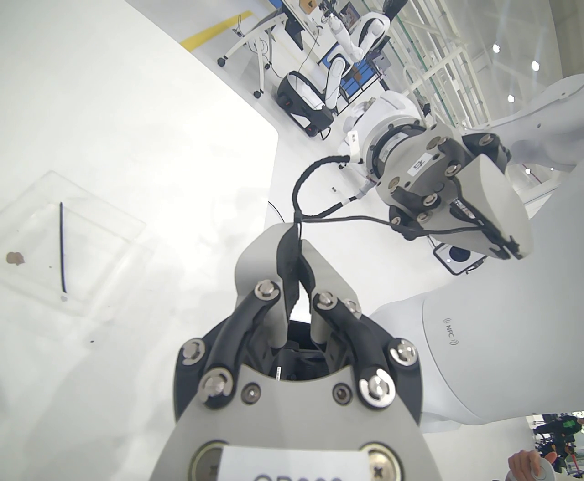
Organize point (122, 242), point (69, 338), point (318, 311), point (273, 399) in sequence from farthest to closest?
point (122, 242), point (69, 338), point (318, 311), point (273, 399)

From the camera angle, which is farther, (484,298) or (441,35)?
(441,35)

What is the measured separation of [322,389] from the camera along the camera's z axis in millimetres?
61

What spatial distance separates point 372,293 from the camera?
7.050 ft

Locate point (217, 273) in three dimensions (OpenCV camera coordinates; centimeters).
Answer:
(-11.1, 4.7, 30.3)

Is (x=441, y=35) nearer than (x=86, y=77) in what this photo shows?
No

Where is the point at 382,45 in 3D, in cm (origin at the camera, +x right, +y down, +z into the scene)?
(85.5, -199.7, 210.5)

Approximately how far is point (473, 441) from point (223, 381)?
3.351m

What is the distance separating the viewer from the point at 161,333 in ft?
0.733

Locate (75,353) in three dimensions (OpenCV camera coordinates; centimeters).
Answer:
(-18.8, 9.6, 17.0)

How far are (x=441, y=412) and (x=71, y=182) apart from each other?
57.3cm

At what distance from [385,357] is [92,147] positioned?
0.370 m

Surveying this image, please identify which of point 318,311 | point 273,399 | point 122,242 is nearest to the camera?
point 273,399

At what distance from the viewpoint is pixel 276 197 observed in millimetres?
1729

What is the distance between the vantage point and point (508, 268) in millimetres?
280

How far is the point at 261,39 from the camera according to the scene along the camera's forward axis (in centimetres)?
231.3

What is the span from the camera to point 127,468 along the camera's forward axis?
15.7 centimetres

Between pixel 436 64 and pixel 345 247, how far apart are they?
5.369m

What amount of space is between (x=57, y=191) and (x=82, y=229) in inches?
1.94

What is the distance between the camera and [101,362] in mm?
180

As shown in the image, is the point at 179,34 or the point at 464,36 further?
the point at 464,36

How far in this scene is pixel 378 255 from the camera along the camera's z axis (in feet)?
8.591

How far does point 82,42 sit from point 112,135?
19.2 cm
